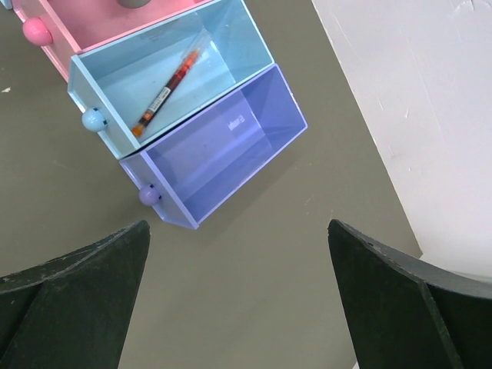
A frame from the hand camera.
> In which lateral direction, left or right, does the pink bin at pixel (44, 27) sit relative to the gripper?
Left.
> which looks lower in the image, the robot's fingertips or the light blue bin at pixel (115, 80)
The robot's fingertips.
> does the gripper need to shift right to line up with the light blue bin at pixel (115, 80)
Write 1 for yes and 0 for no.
0
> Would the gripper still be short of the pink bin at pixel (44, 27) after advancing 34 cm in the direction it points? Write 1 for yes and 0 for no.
0
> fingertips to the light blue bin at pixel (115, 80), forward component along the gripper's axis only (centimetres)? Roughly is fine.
18 cm.
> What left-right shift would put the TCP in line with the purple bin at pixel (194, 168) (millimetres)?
Left: 51 mm.
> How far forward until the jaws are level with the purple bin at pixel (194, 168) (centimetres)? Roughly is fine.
14 cm.
